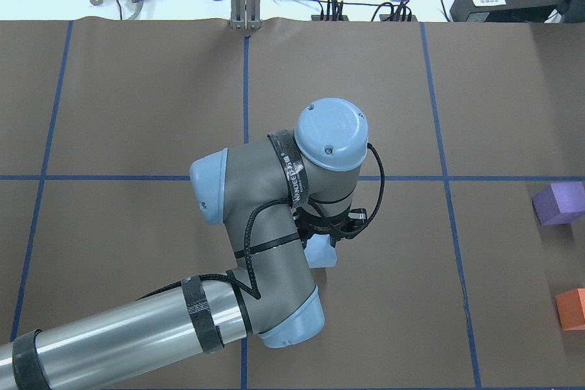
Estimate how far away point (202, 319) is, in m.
0.456
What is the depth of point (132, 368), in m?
0.452
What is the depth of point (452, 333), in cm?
79.5
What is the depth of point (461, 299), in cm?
81.8
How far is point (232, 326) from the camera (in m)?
0.464
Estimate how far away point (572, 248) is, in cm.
85.3
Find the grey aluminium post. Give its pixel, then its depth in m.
(245, 15), 0.990 m
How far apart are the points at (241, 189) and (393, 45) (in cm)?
74.3
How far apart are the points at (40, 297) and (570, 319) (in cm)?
93.0
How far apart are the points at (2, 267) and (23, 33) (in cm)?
55.5
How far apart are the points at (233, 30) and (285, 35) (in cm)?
11.9
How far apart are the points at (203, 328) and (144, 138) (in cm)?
58.5
